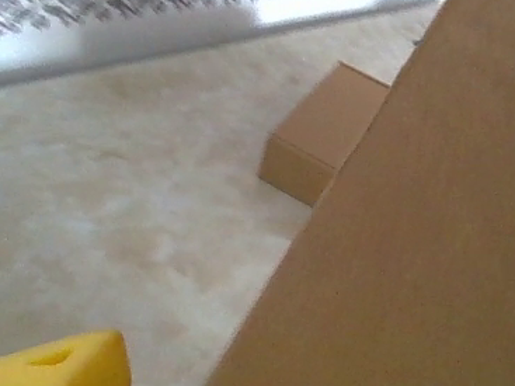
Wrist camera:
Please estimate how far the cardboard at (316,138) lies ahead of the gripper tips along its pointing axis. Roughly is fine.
0.36 metres
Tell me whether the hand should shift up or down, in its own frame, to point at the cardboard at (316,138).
down
